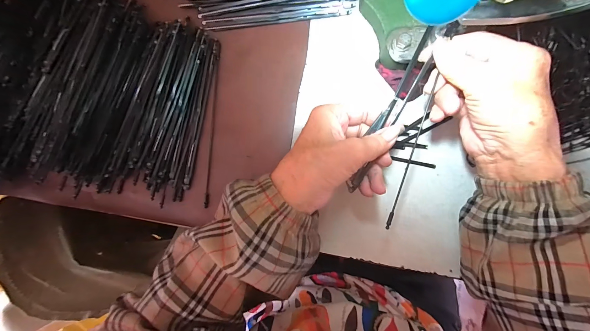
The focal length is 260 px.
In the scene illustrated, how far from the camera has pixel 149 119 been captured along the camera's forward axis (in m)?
0.309

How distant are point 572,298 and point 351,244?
0.547 feet

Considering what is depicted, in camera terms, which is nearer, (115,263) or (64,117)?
(64,117)

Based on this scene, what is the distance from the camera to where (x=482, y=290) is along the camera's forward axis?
222 millimetres

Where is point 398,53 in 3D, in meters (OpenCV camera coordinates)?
(0.107, -0.116, 0.264)

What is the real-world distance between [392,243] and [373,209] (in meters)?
0.042

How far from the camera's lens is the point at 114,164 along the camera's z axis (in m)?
0.301

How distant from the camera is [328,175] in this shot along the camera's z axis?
0.198 metres

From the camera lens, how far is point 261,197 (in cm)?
20.0

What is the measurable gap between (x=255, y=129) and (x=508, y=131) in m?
0.239

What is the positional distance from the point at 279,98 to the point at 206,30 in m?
0.127

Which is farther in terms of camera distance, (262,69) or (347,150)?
(262,69)

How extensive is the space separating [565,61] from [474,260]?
0.233 meters

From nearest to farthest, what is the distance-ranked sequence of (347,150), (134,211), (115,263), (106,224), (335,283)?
(347,150) < (134,211) < (335,283) < (115,263) < (106,224)

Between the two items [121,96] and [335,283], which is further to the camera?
[335,283]

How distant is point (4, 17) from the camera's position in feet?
0.956

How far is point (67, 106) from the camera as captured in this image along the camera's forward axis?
284 millimetres

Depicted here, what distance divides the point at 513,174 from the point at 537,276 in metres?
0.078

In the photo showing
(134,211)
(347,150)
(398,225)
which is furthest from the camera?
(134,211)

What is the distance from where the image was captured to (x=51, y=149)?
275 millimetres

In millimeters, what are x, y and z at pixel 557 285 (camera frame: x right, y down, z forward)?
(188, 86, 182)

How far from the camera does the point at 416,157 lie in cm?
28.5

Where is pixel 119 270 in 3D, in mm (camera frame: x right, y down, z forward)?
(-340, 204, 494)
